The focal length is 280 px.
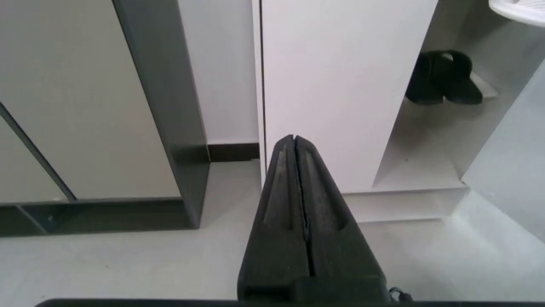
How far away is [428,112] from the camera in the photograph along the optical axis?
31.10 inches

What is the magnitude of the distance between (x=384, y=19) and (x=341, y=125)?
18.3 cm

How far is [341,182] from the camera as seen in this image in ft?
2.003

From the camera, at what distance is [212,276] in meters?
0.638

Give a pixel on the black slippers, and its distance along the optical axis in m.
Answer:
(447,77), 0.567 m

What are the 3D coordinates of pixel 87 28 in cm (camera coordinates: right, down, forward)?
(-24.6, -17.4, 37.7)

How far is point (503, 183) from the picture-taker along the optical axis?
1.844 ft

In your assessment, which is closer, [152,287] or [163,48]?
[163,48]

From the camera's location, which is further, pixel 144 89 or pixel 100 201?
pixel 100 201

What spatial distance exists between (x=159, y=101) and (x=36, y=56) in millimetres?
173

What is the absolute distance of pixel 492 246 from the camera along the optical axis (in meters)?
0.682

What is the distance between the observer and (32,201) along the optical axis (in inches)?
24.23

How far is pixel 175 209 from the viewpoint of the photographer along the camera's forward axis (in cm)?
65.3

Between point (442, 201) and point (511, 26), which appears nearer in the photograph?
point (511, 26)

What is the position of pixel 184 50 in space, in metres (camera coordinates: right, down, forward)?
(-0.193, -0.242, 0.634)

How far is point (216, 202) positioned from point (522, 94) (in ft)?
2.290

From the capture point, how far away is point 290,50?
0.413 metres

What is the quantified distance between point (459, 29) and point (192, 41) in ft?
2.055
